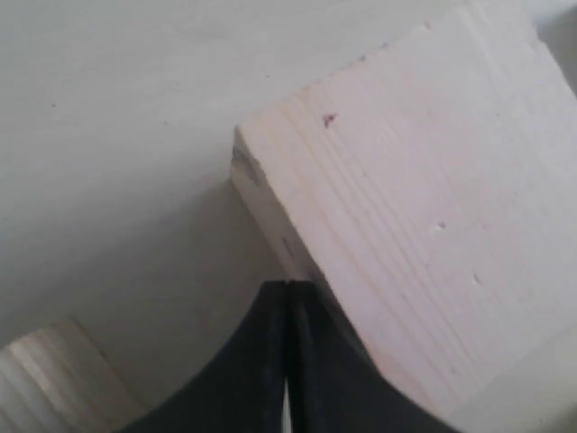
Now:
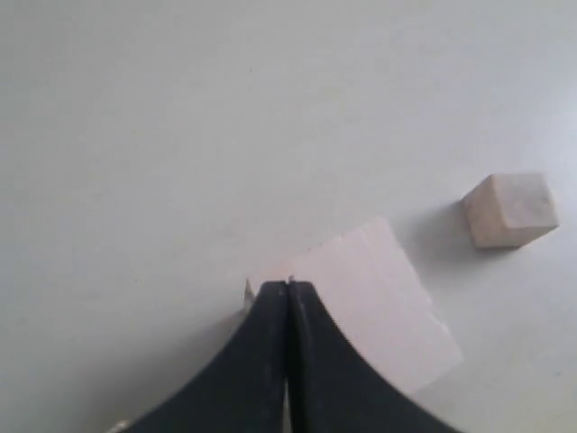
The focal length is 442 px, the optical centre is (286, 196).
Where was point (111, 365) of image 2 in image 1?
[20, 242]
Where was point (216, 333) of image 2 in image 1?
[190, 198]
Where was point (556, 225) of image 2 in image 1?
out of view
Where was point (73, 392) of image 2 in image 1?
out of view
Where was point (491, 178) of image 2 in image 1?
out of view
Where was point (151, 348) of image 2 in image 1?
[84, 218]
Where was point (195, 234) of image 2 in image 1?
[149, 38]
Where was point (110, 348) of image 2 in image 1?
[16, 216]
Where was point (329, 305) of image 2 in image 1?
[409, 159]
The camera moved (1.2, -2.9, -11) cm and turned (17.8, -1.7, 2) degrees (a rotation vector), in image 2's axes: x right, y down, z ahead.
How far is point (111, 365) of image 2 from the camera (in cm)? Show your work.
In image 1: (20, 242)
Lens distortion: small
With the camera's turn undone = (20, 242) rotated by (-17.8, 1.7, -2) degrees = (19, 398)
Parallax in x = 19 - 111 = -92 px
Pixels from centre = 19 - 286 = -267 px
Depth = (focal length × move right - pixels from centre × move ahead) / parallax = (442 × 1.2 - (-267) × (-11)) / (-92) = (530.4 - 2937) / (-92) = -2406.6 / (-92) = 26.2 cm
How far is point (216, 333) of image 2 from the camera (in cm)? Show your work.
In image 1: (190, 198)
Lens distortion: small
With the camera's turn undone = (190, 198) rotated by (-17.8, 1.7, -2) degrees = (202, 343)
Parallax in x = 202 - 216 = -14 px
Pixels from centre = 202 - 286 = -84 px
Depth = (focal length × move right - pixels from centre × move ahead) / parallax = (442 × 1.2 - (-84) × (-11)) / (-14) = (530.4 - 924) / (-14) = -393.6 / (-14) = 28.1 cm
